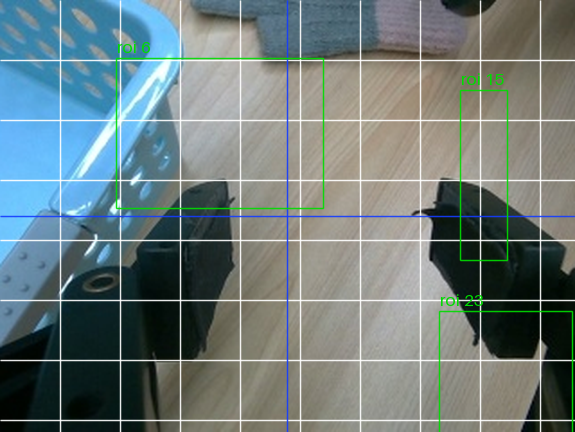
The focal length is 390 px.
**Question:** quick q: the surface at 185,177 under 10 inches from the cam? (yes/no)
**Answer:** Yes

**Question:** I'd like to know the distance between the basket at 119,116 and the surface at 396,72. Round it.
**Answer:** 7 inches

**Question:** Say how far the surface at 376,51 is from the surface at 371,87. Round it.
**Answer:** 1 inch

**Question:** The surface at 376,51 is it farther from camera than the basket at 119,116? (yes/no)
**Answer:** Yes

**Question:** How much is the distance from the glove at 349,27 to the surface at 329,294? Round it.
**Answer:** 6 inches

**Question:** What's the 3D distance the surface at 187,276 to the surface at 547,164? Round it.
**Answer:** 9 inches

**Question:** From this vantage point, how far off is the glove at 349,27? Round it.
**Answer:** 9 inches

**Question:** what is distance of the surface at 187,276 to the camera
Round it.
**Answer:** 3 inches

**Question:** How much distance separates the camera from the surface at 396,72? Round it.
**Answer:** 9 inches

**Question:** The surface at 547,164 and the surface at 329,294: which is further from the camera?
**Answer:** The surface at 547,164

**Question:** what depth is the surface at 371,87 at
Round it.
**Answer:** 9 inches

